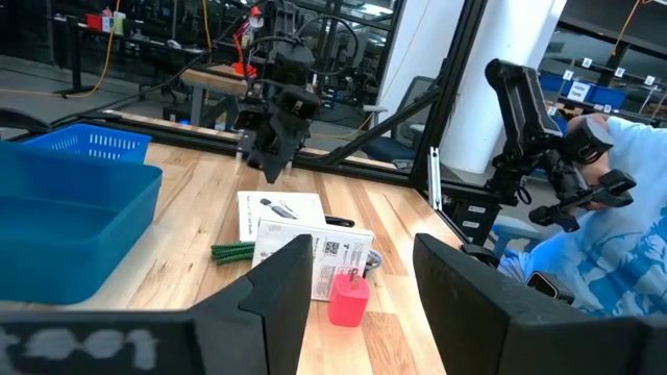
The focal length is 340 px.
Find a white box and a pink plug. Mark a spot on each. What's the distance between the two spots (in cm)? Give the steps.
White box: pixel (341, 244), depth ≈ 33.1 cm
Pink plug: pixel (350, 295), depth ≈ 32.0 cm
Difference in the image plane ≈ 4.8 cm
Depth difference = 33.1 - 32.0 = 1.1 cm
Total distance = √(difference in the image plane² + depth difference²) = √(4.8² + 1.1²) = 4.9 cm
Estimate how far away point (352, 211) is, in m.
0.61
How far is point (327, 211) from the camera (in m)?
0.58
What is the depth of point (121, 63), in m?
4.25
